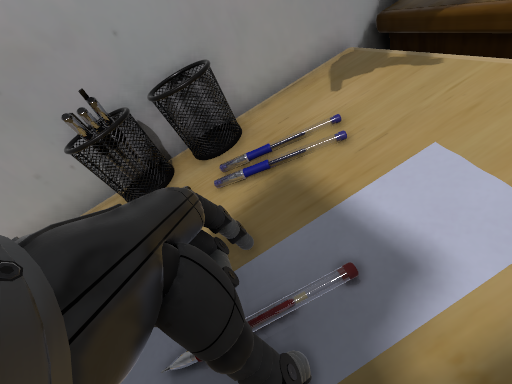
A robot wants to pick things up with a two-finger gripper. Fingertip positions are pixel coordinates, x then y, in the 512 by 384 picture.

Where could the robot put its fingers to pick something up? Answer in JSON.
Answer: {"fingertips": [[236, 187], [241, 168]]}

